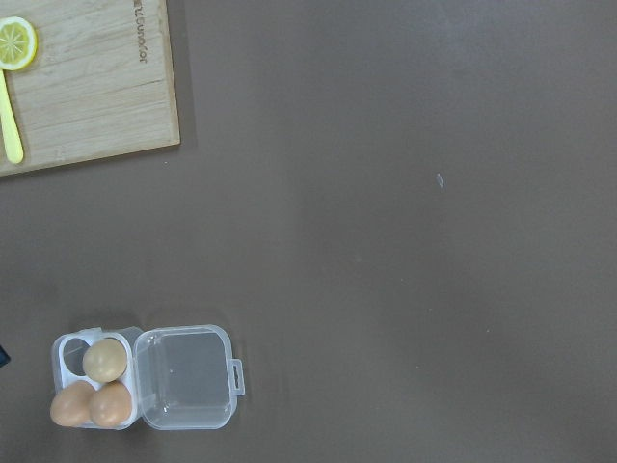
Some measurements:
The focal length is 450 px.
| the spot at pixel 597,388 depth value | 36.7 centimeters |
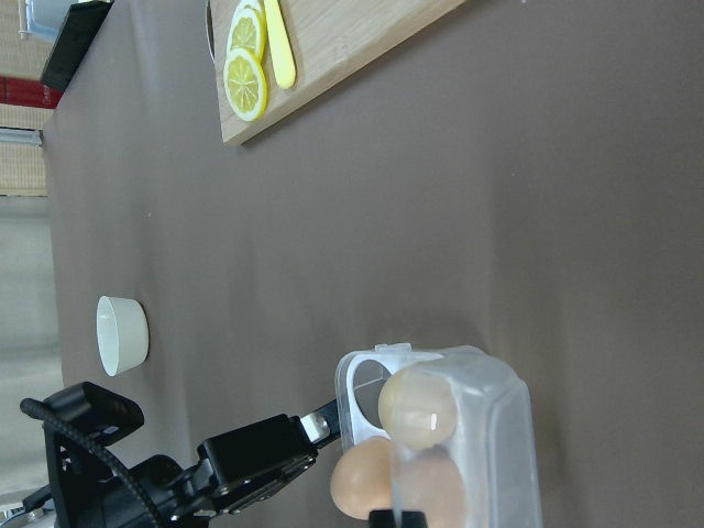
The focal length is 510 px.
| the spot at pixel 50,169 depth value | 128.2 centimeters |
